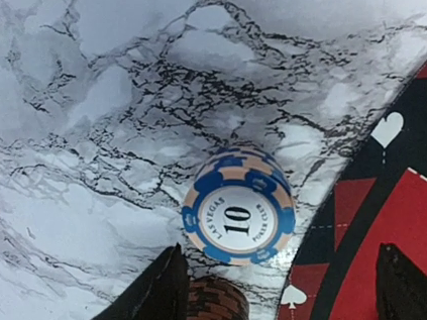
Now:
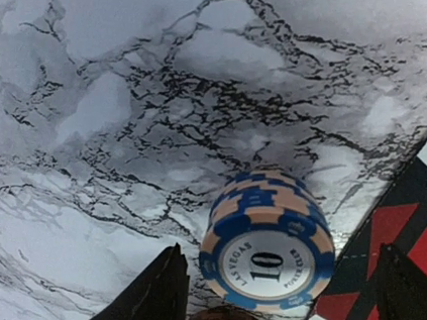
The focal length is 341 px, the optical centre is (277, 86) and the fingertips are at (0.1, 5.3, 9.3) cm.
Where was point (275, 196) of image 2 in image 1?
[244, 160]
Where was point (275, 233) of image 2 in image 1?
[243, 188]
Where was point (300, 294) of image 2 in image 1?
[267, 248]
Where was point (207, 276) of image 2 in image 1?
[189, 229]
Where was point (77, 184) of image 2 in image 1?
[83, 162]
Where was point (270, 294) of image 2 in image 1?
[241, 247]
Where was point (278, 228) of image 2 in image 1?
[245, 184]
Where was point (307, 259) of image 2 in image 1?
[270, 214]
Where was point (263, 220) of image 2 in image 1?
[233, 177]
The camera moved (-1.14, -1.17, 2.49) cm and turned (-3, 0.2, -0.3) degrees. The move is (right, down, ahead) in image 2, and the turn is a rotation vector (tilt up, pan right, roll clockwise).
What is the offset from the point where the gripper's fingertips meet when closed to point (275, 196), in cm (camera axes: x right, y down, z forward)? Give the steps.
In image 1: (244, 160)
Lens distortion: small
Without the rotation = (244, 160) rotated by (3, -0.2, 0.3) degrees = (243, 141)
Parallax in y = 141 − 196 = -55 px
Pixels from centre = 141 − 86 = 55 px
Depth = (focal length × move down − pixels from centre × move ahead) ÷ parallax = (341 × (-1.17) − 55 × 2.49) ÷ (-55) = (-398.97 − 136.95) ÷ (-55) = -535.92 ÷ (-55) = 9.7 cm
Right of the camera = (x − centre x) × depth ÷ focal length = (275 − 277) × 9.7 ÷ 341 = -0.1 cm
Down from the camera = (y − centre y) × depth ÷ focal length = (196 − 86) × 9.7 ÷ 341 = 3.1 cm
From the fingertips = (right, down, depth) − fingertips = (-0.1, 3.1, 9.7) − (0.1, 5.3, 9.3) = (-0.2, -2.2, 0.4) cm
Between the fingers? maybe
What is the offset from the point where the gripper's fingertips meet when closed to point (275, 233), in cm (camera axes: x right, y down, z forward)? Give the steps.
In image 1: (243, 188)
Lens distortion: too large to triangulate
Estimated depth ≈ 8.7 cm
Right of the camera ≈ -0.1 cm
Down from the camera ≈ 4.0 cm
From the fingertips = (right, down, depth) − fingertips = (-0.1, 4.0, 8.7) − (0.1, 5.3, 9.3) = (-0.2, -1.3, -0.6) cm
Between the fingers? maybe
